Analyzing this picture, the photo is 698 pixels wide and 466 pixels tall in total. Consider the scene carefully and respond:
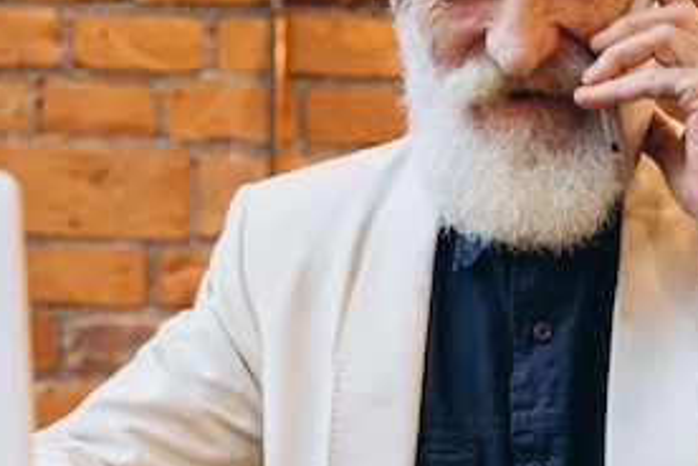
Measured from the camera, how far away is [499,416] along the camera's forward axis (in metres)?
1.30

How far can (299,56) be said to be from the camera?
7.42ft

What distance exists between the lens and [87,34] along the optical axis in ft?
7.39

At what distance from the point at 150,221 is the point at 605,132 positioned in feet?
3.61

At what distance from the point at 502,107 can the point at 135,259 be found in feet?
3.42

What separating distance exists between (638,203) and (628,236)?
3 cm

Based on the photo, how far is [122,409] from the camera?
4.39 feet

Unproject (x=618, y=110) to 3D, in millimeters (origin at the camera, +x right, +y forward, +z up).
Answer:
(213, 1250, 97)

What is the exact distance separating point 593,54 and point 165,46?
108 centimetres

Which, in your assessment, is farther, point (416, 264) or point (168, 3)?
point (168, 3)

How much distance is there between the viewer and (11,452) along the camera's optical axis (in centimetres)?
71

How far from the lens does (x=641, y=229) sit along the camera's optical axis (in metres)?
1.30

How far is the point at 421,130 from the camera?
1.39 meters

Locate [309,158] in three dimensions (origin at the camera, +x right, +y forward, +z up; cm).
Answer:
(-6, 227, 11)

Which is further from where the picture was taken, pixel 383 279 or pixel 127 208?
pixel 127 208

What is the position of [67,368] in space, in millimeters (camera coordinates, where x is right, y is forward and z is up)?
(-415, 2256, -199)

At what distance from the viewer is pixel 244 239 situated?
1.41 meters

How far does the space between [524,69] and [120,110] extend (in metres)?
1.08

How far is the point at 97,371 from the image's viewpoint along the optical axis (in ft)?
7.41

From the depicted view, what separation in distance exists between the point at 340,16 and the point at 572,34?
1005mm

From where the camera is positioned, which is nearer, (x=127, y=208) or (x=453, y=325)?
(x=453, y=325)
